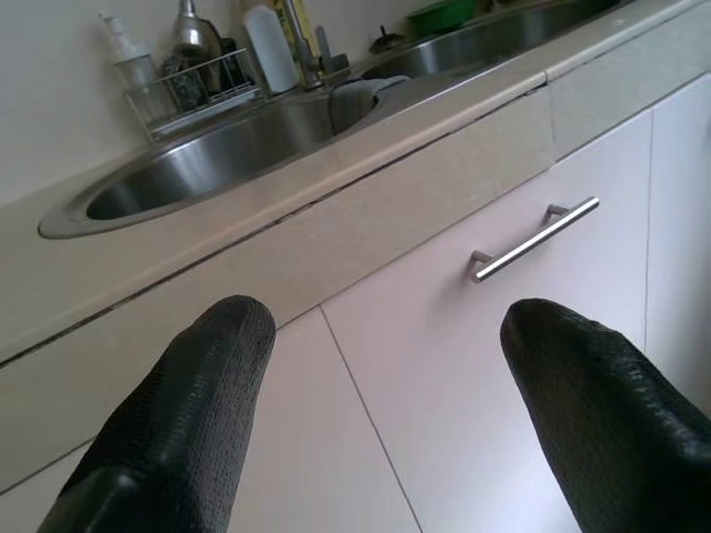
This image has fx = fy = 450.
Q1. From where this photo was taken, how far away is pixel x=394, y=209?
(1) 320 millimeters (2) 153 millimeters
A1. 1

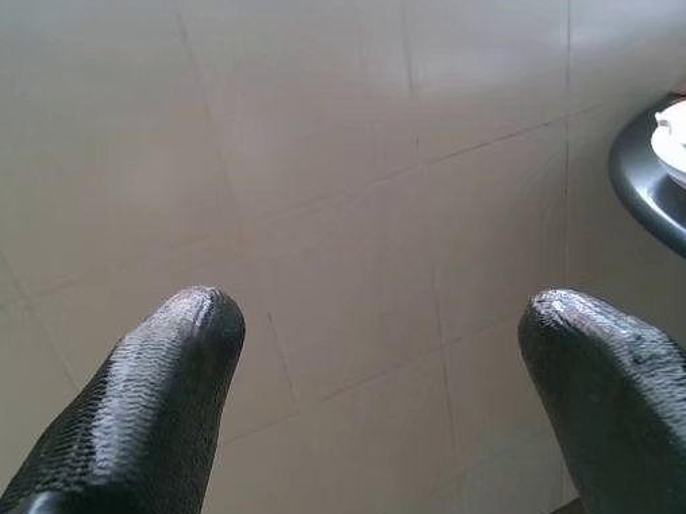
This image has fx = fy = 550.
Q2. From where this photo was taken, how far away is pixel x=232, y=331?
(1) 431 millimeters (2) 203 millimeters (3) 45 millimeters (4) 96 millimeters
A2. 4

